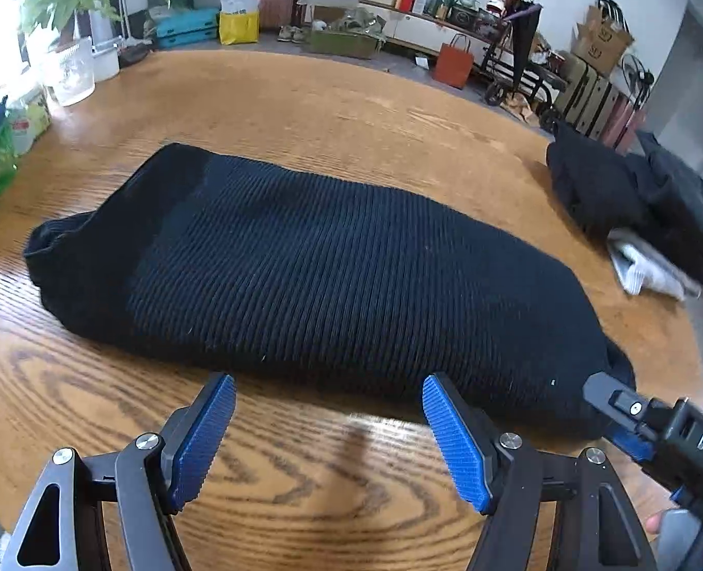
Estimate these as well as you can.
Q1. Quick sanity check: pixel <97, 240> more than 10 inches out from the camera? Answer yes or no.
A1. no

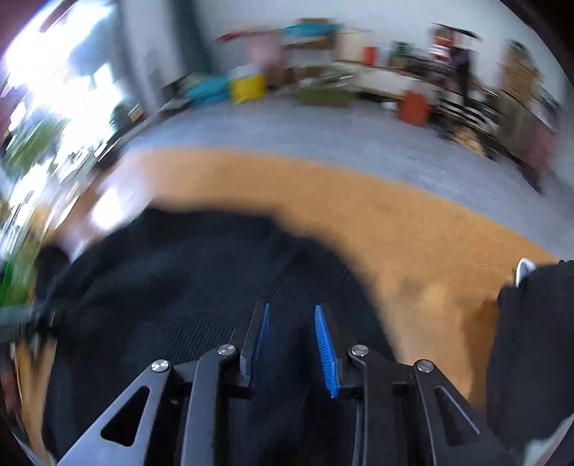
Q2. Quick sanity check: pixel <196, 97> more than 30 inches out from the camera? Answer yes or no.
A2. yes

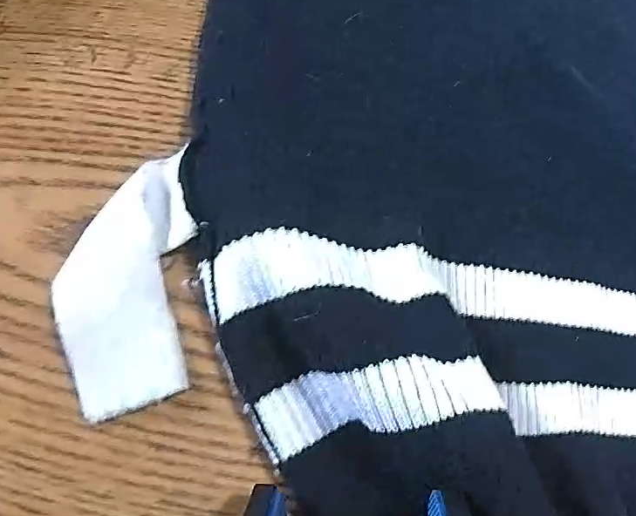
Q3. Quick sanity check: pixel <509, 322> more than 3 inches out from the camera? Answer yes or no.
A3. yes

